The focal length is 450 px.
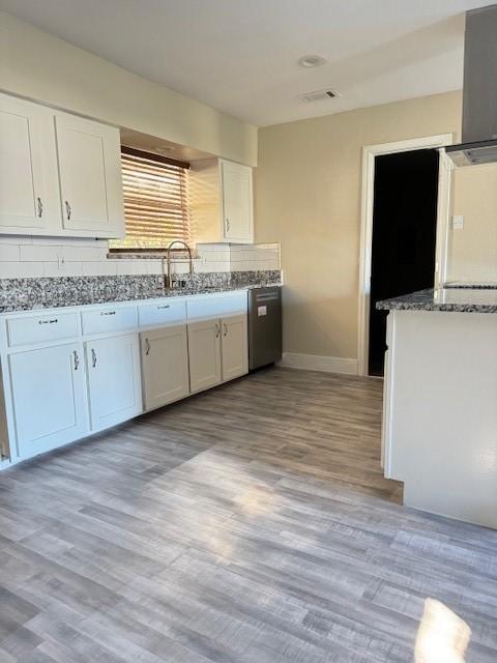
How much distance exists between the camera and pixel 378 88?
3.76 m

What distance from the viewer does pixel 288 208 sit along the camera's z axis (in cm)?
479

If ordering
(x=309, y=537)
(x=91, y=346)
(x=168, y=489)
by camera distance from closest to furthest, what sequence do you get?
(x=309, y=537) < (x=168, y=489) < (x=91, y=346)

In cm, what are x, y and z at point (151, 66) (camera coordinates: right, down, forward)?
(-71, -194, 331)

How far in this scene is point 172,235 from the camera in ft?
14.5

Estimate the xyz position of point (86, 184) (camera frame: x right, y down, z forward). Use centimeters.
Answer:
(-113, -103, 316)

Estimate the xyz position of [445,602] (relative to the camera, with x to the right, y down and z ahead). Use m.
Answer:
(0.65, 0.90, 1.50)

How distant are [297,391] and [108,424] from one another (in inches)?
67.6

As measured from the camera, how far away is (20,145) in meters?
2.76

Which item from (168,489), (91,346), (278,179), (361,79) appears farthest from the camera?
(278,179)

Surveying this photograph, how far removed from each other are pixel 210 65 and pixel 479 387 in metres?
2.88

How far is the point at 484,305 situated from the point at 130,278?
2801mm

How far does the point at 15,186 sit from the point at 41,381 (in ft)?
3.93

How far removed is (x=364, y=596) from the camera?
60.4 inches

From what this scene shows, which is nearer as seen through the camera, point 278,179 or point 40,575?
point 40,575

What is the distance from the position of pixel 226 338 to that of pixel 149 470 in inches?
70.7

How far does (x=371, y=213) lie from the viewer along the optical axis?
431cm

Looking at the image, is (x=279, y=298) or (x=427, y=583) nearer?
(x=427, y=583)

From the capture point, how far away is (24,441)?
253 centimetres

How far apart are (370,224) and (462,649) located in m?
3.63

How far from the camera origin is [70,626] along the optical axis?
1433 mm

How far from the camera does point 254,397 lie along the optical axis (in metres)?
3.88
